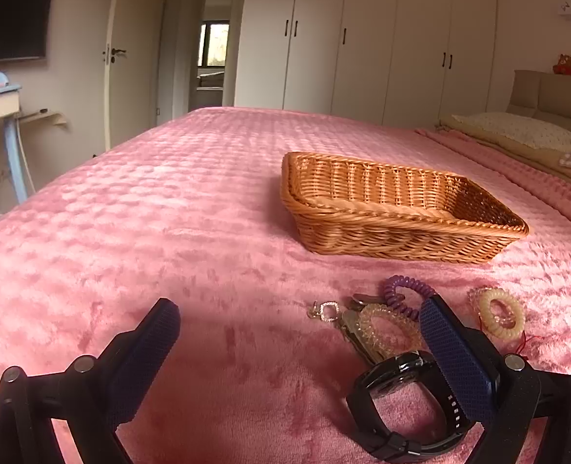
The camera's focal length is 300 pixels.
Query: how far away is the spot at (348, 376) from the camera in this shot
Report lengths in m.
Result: Estimated at 0.170 metres.
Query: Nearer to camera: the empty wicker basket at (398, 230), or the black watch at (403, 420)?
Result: The black watch, I think.
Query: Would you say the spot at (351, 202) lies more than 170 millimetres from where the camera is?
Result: yes
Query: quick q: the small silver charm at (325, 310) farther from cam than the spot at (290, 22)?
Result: no
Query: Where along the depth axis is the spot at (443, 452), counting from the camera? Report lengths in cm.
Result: Approximately 10.8 centimetres.
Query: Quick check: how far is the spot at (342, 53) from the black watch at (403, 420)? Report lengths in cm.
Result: Straight line: 224.6 centimetres.
